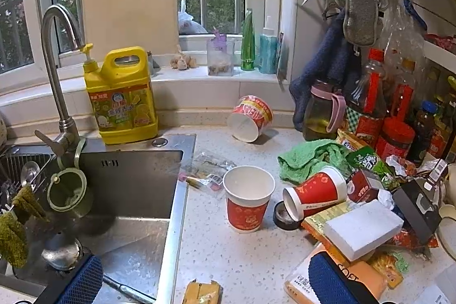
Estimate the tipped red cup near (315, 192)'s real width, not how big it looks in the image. Approximately 48 millimetres
